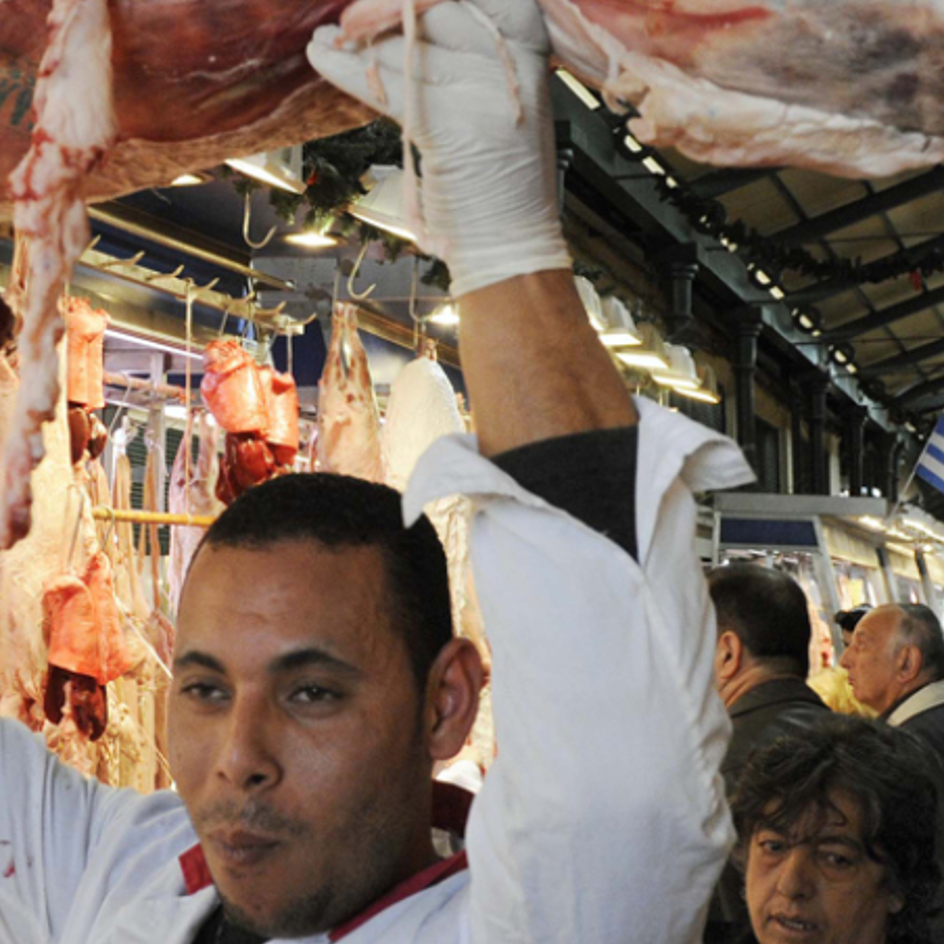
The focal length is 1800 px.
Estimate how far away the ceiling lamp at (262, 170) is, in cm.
466.4
